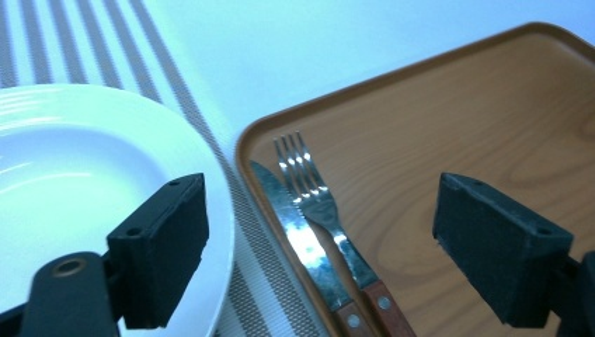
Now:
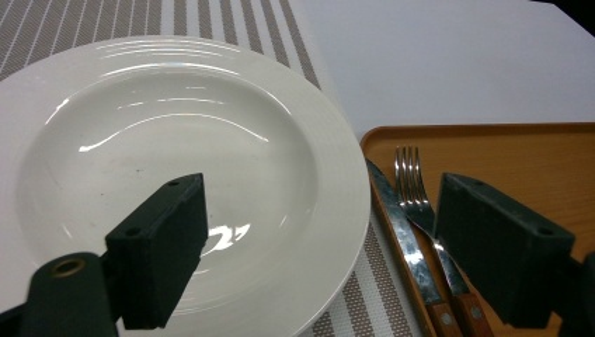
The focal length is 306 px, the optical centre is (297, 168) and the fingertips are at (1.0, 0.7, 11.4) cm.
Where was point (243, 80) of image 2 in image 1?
[65, 123]
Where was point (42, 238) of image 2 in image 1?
out of view
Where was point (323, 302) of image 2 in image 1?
out of view
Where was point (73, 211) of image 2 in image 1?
out of view
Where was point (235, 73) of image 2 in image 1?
[55, 118]
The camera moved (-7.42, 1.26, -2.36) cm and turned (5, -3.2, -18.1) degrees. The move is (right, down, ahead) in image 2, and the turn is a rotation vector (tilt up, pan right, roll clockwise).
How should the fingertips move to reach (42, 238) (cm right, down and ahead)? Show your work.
Same point in image 1: out of view, so can't triangulate
Depth by eye ≈ 13.6 cm
Right of the camera ≈ -11.5 cm
Down from the camera ≈ 3.1 cm
Offset = (right, down, depth) - fingertips = (-11.5, 3.1, 13.6) - (1.0, 0.7, 11.4) = (-12.5, 2.4, 2.2) cm
If I closed now, would that point be between the fingertips? no
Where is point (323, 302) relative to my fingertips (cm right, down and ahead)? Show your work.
Same point in image 1: out of view, so can't triangulate
Depth by eye ≈ 13.7 cm
Right of the camera = (x - centre x) · depth / focal length = (323 - 297) · 13.7 / 306 = 1.2 cm
Down from the camera = (y - centre y) · depth / focal length = (302 - 168) · 13.7 / 306 = 6.0 cm
Offset = (right, down, depth) - fingertips = (1.2, 6.0, 13.7) - (1.0, 0.7, 11.4) = (0.2, 5.3, 2.3) cm
If I closed now, would that point be between the fingertips? no
